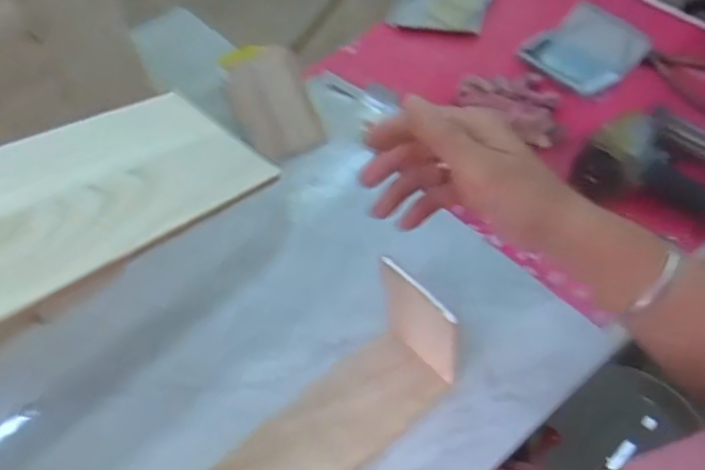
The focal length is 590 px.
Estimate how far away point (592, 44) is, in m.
0.781
